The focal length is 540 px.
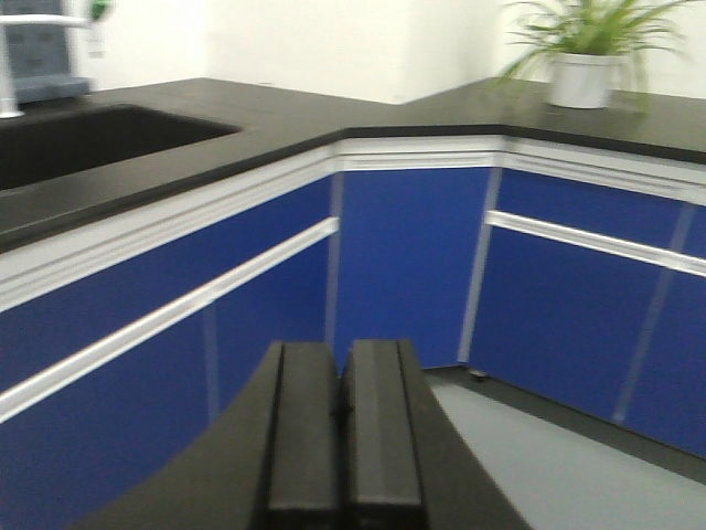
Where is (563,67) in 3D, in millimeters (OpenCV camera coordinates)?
(577, -444, 1403)

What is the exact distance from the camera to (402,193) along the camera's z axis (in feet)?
4.031

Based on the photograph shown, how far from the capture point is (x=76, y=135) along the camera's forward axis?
1.169 metres

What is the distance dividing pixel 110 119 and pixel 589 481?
1352mm

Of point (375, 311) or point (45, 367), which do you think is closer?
point (45, 367)

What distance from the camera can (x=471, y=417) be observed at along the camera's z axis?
4.664 feet

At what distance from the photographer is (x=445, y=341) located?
142.6cm

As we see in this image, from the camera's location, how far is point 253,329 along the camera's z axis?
1059mm

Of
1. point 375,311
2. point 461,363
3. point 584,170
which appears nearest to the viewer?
point 584,170

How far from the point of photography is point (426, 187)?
123.4 cm

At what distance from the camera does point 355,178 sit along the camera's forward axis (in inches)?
46.79

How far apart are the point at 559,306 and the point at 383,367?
1289 millimetres

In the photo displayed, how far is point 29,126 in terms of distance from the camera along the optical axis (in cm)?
106.1

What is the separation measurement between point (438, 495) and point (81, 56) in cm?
150.4

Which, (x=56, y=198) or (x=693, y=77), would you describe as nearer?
(x=56, y=198)

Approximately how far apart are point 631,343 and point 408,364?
4.246ft

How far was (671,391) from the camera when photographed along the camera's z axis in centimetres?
120.1

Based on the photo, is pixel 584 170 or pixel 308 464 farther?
pixel 584 170

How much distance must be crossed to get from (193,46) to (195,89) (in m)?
0.216

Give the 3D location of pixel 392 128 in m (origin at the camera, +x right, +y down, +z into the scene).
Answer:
(0.114, -0.237, 1.148)

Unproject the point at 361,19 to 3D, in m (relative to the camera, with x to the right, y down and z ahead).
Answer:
(0.057, -0.542, 1.337)

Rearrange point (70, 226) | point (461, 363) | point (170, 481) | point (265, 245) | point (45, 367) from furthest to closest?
point (461, 363) > point (265, 245) > point (45, 367) > point (70, 226) > point (170, 481)

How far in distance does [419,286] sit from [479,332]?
22.4 cm
